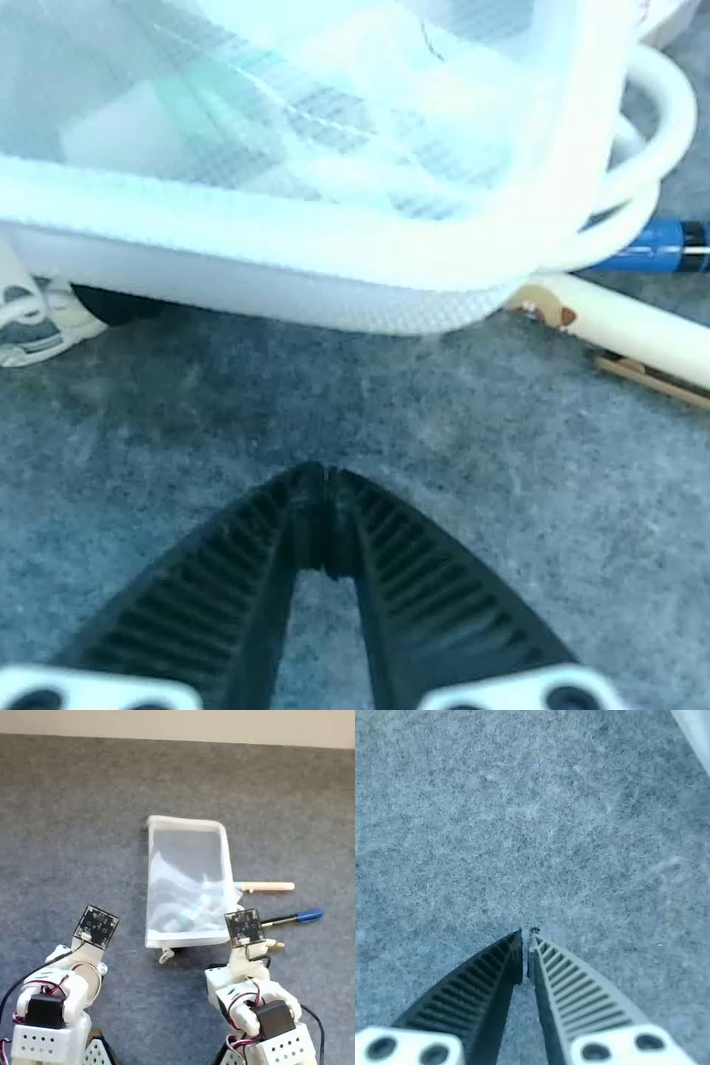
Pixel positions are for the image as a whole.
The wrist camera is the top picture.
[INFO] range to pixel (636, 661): 5 inches
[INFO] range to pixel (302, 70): 5 inches
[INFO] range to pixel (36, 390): 6 inches
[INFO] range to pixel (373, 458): 5 inches
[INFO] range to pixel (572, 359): 5 inches
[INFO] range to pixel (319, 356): 5 inches
